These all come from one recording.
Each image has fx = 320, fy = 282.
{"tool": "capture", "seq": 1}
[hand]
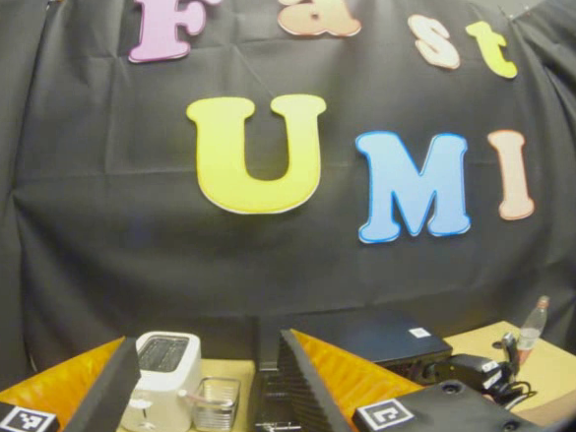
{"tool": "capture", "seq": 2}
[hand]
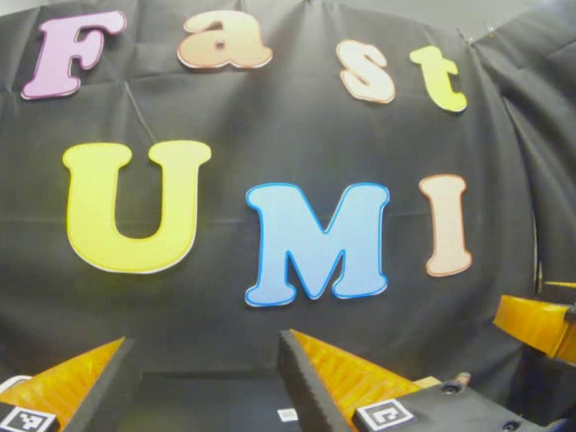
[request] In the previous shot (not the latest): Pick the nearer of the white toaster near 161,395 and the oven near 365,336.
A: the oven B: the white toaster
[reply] B
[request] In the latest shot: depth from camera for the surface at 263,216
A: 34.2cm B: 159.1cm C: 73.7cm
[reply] C
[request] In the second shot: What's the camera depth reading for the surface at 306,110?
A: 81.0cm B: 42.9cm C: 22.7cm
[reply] A
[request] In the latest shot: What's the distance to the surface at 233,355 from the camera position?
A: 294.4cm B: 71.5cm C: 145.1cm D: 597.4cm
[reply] B
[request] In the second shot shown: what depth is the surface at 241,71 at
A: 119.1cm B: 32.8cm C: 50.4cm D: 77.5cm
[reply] D
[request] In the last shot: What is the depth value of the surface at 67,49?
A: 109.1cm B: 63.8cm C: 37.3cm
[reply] B
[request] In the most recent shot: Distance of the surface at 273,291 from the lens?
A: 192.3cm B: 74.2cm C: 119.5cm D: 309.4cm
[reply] B
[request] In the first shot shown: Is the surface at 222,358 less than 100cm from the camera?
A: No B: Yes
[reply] B
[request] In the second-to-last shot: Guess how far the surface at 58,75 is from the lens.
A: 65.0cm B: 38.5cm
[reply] A
